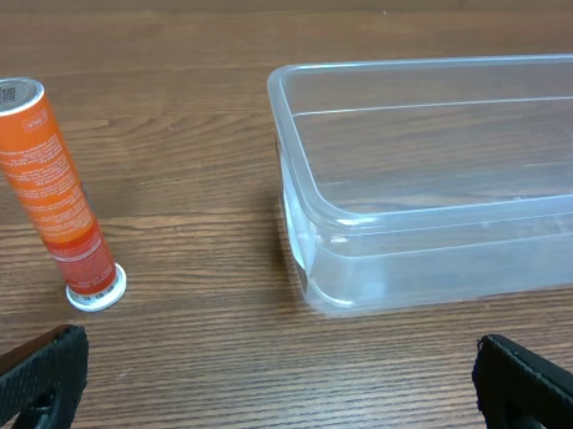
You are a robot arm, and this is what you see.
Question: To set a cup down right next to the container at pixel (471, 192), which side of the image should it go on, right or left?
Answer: right

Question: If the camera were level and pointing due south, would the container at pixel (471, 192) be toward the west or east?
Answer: west

